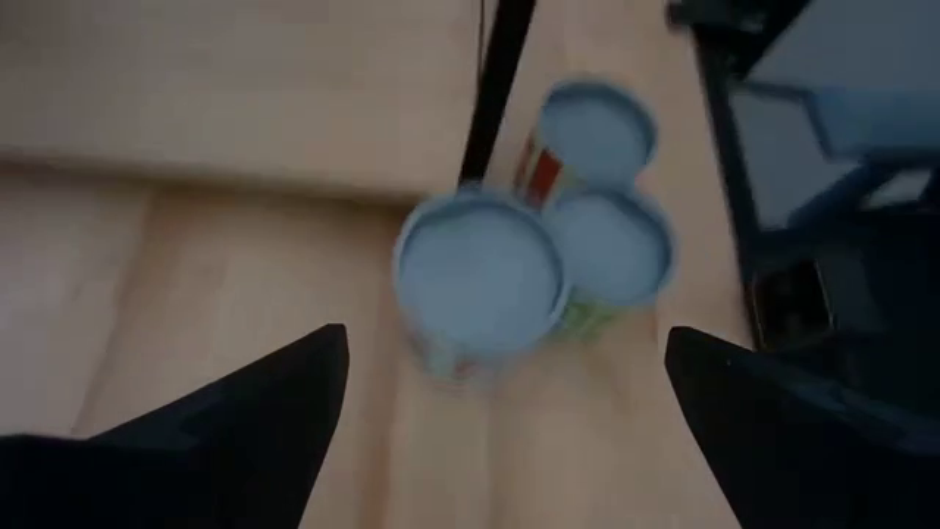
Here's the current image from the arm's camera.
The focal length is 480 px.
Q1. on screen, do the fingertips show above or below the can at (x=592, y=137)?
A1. below

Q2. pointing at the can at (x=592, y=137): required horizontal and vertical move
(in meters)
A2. right: 0.052 meters, up: 0.035 meters

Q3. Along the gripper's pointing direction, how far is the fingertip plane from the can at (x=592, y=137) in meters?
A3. about 0.163 meters

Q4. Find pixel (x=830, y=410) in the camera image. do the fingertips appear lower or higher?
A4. higher

